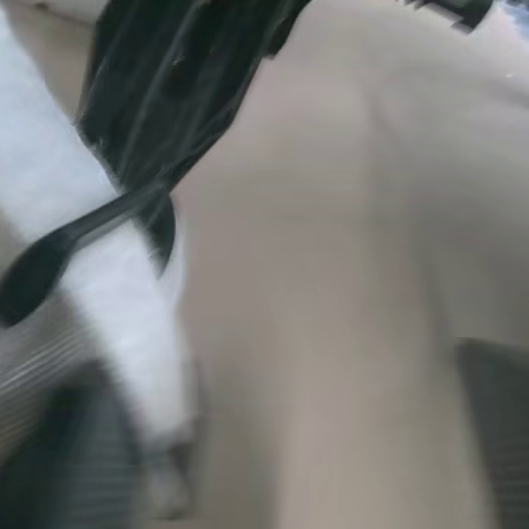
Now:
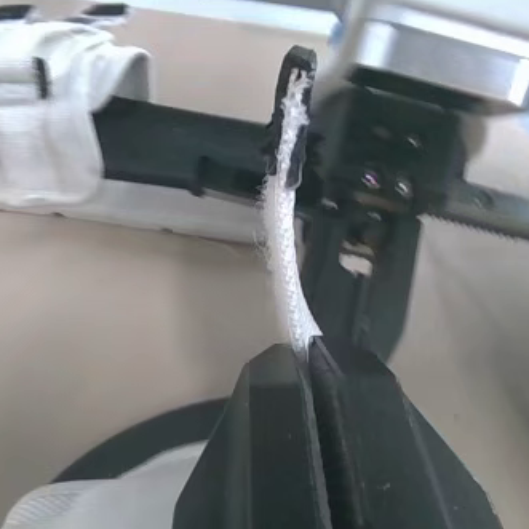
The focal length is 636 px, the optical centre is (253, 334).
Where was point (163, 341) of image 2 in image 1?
out of view
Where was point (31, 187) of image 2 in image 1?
out of view
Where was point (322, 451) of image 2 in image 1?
on the gripper
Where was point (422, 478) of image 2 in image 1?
on the gripper
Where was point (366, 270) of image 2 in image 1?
[204, 10]
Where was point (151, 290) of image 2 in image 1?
out of view
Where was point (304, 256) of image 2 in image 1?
out of view
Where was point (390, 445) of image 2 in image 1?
on the gripper
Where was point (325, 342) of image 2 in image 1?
on the gripper
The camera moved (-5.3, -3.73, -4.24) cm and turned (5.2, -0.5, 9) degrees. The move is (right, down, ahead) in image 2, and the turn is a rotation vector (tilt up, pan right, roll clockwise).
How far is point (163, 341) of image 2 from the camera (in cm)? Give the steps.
Match in image 1: out of view, so can't triangulate
Depth by eye ~ 23.1 cm
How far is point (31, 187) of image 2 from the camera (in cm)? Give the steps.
Match in image 1: out of view, so can't triangulate
Depth by eye ~ 26.5 cm
